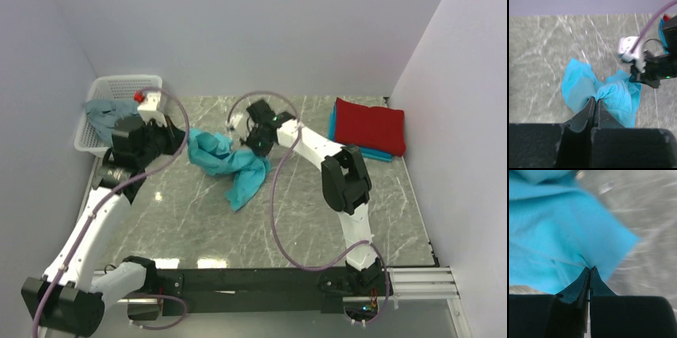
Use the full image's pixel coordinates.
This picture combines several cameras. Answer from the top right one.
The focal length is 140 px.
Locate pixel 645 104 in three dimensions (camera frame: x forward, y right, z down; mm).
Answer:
(474, 186, 73)

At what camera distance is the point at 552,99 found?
0.412 m

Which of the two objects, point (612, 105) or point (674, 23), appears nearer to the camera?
point (612, 105)

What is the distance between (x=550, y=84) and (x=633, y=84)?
259mm

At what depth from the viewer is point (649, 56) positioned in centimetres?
32.7

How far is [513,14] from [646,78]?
1.598ft

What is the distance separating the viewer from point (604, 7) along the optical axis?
566mm

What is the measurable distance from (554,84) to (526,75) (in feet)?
0.281

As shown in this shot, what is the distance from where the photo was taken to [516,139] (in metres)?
0.033

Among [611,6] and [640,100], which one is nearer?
[640,100]

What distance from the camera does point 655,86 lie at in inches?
13.15

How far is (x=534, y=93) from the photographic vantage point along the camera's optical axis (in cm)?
40.8

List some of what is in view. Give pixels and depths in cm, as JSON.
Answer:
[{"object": "cloth", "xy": [613, 101], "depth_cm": 14.4}]

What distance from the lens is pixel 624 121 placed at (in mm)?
148

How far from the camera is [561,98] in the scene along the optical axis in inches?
16.49

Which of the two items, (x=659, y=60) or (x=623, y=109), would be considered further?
(x=659, y=60)

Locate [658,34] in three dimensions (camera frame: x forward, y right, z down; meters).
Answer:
(0.629, 0.311, -0.238)

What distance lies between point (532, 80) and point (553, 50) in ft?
0.413
